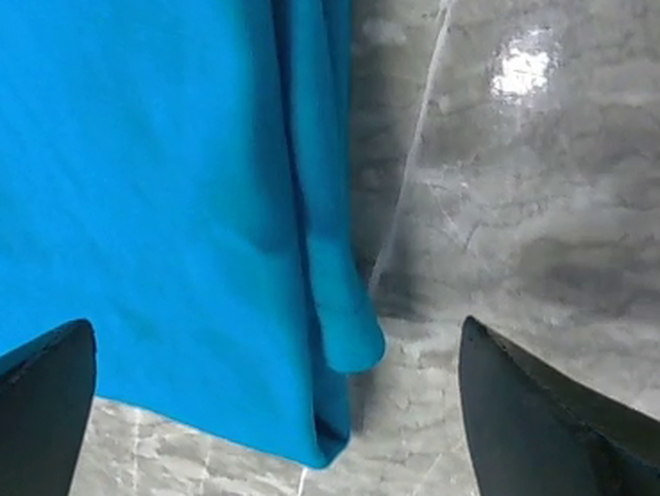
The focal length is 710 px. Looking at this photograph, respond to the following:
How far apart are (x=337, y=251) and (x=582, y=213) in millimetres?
51

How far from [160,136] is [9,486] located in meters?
0.078

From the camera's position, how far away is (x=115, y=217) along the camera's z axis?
178 mm

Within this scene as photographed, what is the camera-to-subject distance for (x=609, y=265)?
14.5 cm

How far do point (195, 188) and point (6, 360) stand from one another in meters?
0.056

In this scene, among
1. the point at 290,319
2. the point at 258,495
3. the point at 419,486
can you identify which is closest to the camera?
the point at 290,319

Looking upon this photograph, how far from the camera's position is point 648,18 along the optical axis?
4.58 inches

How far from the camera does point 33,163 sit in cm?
18.1

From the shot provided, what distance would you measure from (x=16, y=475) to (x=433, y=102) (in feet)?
0.334

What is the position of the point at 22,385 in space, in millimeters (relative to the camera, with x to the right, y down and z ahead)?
(-49, 22, 108)

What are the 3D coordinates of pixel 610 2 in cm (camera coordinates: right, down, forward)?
(4.6, -4.0, 11.7)

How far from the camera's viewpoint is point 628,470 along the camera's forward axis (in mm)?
75

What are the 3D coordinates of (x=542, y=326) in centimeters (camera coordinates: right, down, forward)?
(4.8, 1.8, 16.1)

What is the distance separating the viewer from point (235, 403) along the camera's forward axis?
19.4cm

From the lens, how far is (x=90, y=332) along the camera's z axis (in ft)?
0.481

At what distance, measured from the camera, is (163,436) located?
283 millimetres

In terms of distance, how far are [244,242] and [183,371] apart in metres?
0.059

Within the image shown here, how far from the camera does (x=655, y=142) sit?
0.416ft

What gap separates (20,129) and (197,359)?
0.076m

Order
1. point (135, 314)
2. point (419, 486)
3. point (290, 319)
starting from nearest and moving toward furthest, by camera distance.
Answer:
point (290, 319) → point (135, 314) → point (419, 486)

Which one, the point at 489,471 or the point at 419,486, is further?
the point at 419,486

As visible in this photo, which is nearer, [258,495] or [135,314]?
[135,314]

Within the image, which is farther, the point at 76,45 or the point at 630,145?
the point at 76,45
